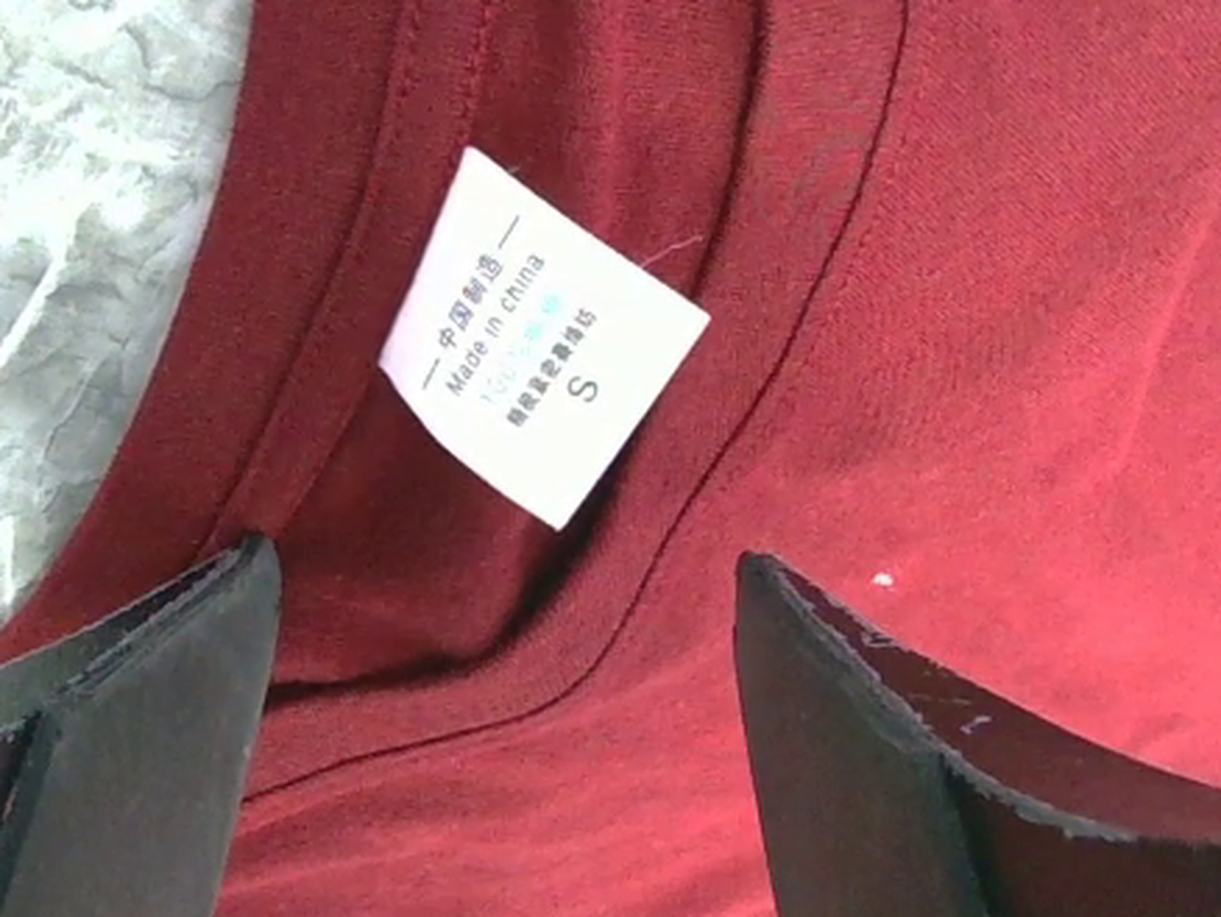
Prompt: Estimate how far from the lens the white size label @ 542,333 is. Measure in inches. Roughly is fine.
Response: approx. 5 inches

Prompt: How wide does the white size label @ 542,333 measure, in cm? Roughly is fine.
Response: approx. 3 centimetres

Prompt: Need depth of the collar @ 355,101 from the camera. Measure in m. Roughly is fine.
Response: approx. 0.12 metres

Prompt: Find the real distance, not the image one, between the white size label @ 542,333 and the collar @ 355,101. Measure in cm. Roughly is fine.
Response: approx. 3 centimetres

